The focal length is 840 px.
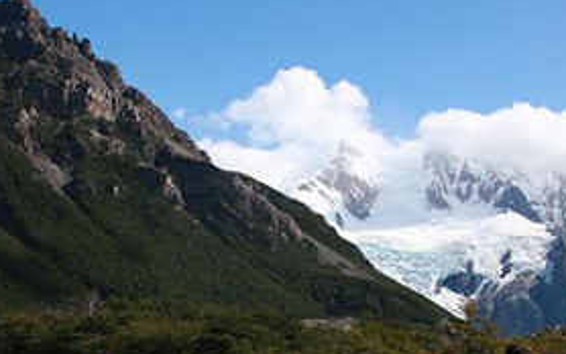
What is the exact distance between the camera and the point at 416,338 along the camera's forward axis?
51.8 m

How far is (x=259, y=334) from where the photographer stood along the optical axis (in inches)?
2118

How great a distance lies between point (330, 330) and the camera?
61.1 m

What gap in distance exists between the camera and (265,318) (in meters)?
59.6

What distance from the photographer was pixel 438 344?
52347mm

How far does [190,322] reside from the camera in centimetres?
6532

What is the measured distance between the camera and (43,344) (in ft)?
211

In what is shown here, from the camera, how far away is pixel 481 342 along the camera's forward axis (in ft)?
139

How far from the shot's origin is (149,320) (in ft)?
217

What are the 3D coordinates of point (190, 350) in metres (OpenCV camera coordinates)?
(-6.02, 11.35, 53.45)
